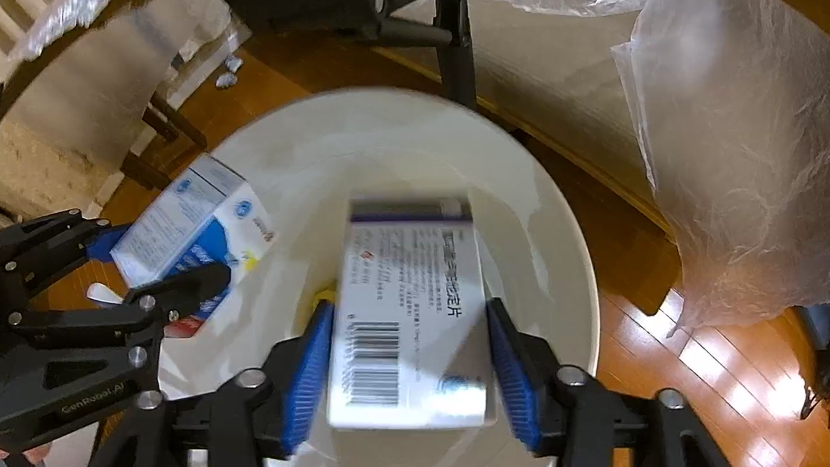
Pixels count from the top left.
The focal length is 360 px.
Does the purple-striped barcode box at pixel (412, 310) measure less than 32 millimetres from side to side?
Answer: No.
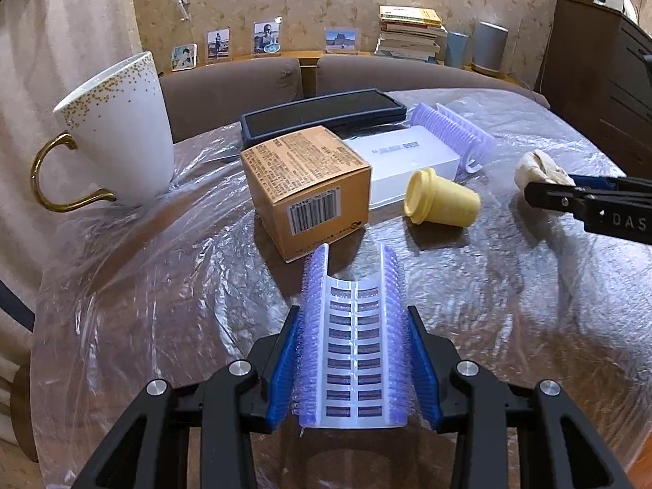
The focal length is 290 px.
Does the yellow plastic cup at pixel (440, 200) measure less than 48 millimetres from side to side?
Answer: Yes.
